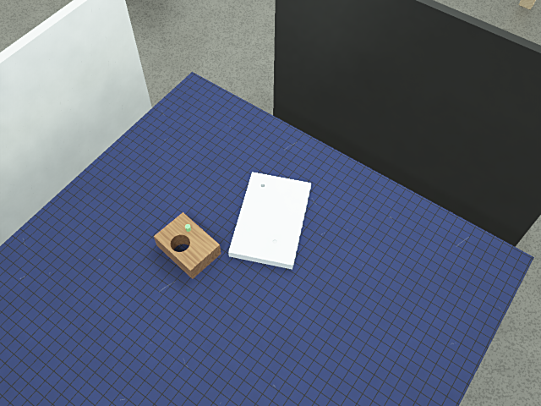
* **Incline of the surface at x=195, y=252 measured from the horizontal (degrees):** 0
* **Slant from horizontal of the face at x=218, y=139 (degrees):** 0
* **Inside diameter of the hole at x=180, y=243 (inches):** 1.2
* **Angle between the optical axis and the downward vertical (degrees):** 33
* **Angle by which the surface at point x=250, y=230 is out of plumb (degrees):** 90
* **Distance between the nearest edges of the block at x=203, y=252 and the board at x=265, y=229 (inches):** 0.5
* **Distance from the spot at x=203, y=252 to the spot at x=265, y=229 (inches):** 4.4
